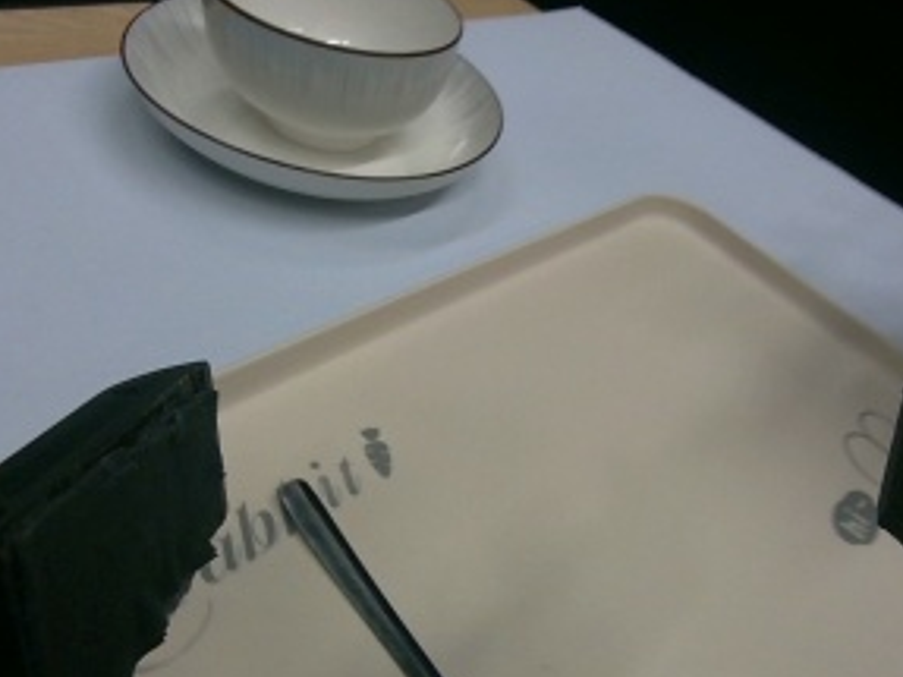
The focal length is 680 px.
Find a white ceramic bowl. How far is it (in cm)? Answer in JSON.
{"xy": [338, 58], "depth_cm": 26.6}
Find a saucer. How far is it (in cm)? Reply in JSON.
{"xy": [420, 155], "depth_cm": 34.6}
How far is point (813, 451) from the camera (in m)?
0.291
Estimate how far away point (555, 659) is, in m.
0.198
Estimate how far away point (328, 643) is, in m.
0.181
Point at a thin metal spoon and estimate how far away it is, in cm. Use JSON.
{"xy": [303, 508], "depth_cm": 20.4}
